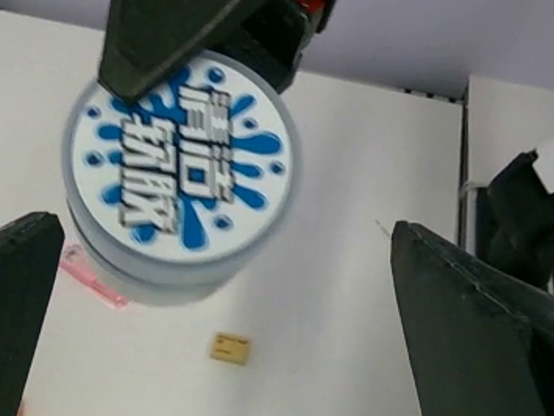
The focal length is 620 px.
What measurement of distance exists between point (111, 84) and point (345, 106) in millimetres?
641

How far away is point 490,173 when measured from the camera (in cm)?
71.5

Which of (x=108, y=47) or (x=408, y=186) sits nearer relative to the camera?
(x=108, y=47)

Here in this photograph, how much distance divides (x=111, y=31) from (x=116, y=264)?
62mm

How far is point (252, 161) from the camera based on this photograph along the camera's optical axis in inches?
6.48

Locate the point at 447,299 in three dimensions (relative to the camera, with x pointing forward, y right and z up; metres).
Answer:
(0.111, 0.030, -0.016)

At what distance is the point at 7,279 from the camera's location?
120 millimetres

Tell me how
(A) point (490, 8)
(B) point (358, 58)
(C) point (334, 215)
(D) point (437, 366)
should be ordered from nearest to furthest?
(D) point (437, 366)
(C) point (334, 215)
(A) point (490, 8)
(B) point (358, 58)

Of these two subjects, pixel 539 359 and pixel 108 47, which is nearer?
pixel 539 359

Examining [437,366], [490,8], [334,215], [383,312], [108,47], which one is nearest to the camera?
[437,366]

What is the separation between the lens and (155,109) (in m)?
0.162

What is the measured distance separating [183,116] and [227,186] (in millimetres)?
23

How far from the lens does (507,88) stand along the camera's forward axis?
0.807m

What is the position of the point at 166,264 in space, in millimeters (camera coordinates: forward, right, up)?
(152, -28, -14)

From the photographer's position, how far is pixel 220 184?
16.0 centimetres

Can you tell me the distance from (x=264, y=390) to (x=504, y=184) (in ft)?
0.933

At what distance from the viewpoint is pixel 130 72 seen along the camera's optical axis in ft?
0.520

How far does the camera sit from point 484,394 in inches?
3.75

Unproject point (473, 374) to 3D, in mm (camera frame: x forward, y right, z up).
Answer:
(99, 31, -26)

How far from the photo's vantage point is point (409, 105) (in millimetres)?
790

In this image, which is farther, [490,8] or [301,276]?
[490,8]

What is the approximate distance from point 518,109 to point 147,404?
0.569m

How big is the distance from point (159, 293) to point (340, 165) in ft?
1.845
